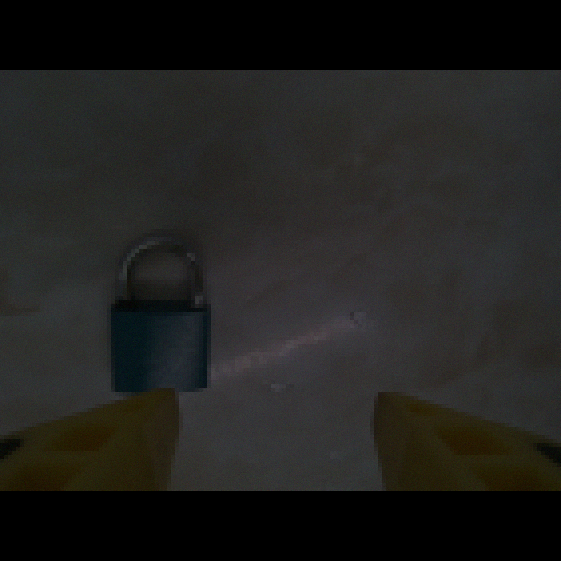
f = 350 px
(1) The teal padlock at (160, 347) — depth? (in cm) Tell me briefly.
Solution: 13.2 cm, roughly.
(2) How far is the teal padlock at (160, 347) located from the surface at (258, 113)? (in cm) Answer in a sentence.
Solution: It's about 9.6 cm.
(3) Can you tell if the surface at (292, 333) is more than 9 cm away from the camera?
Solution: yes
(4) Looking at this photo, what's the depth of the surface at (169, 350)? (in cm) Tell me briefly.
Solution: Estimated at 13.3 cm.
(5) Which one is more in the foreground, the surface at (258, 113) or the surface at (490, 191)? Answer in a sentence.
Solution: I'd say the surface at (258, 113).
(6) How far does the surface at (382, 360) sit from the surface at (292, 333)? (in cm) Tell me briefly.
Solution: ~5.0 cm
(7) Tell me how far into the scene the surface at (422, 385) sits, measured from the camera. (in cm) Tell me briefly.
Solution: Maybe 18.2 cm.
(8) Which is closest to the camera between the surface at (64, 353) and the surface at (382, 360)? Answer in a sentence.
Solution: The surface at (64, 353) is nearer the lens.
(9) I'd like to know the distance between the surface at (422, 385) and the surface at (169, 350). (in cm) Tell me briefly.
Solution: Somewhere around 13.2 cm.
